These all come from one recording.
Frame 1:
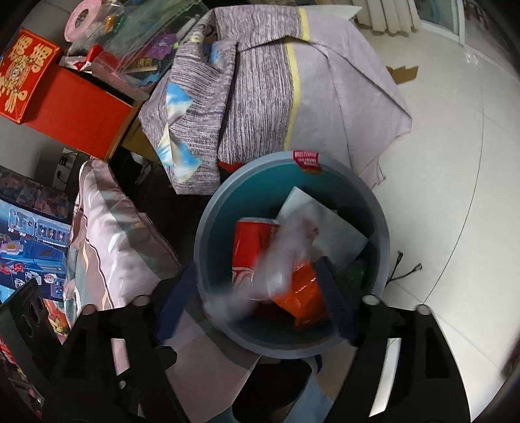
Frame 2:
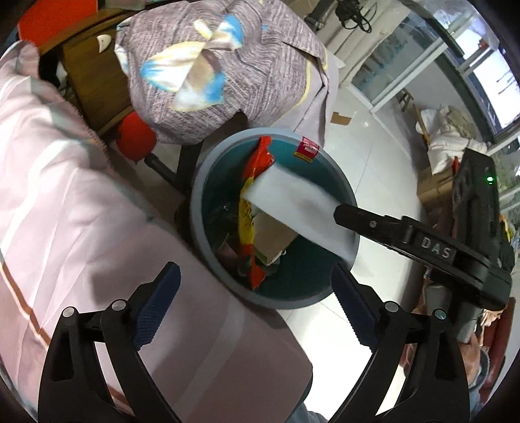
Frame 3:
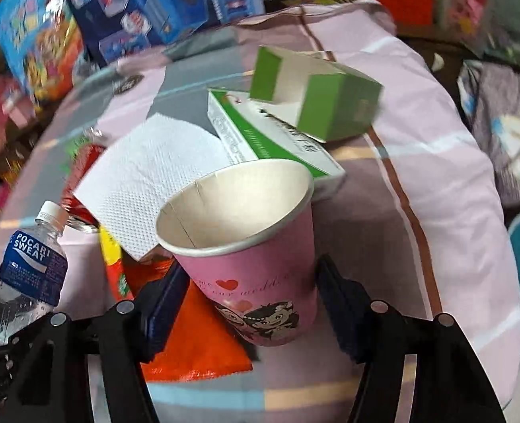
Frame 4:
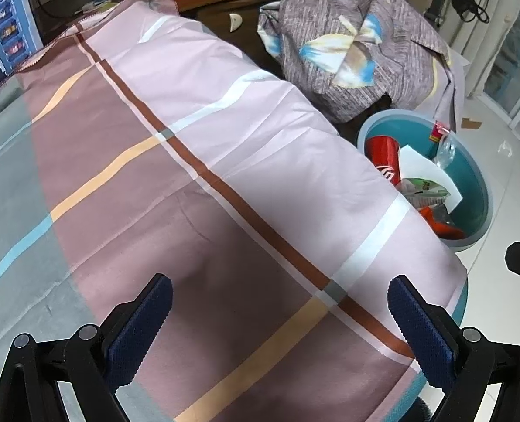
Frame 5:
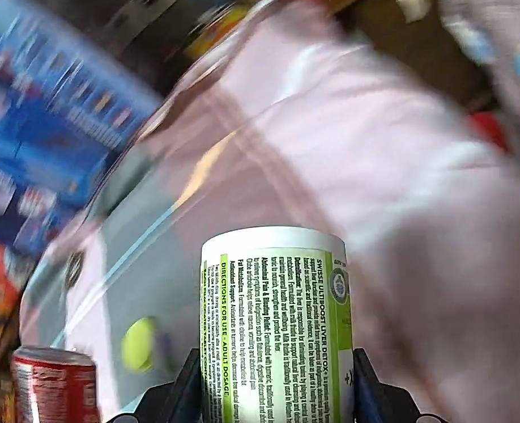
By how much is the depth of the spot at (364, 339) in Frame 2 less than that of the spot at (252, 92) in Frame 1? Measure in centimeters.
16.9cm
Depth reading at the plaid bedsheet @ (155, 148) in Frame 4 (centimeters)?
approx. 23.1cm
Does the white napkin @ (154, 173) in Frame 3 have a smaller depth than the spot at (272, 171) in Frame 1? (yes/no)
yes
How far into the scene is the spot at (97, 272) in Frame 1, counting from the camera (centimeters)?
approx. 32.8cm
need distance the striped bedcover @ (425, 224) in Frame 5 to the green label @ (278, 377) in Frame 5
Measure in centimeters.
approx. 18.3cm
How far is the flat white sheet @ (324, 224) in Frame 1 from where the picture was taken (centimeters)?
approx. 21.8cm
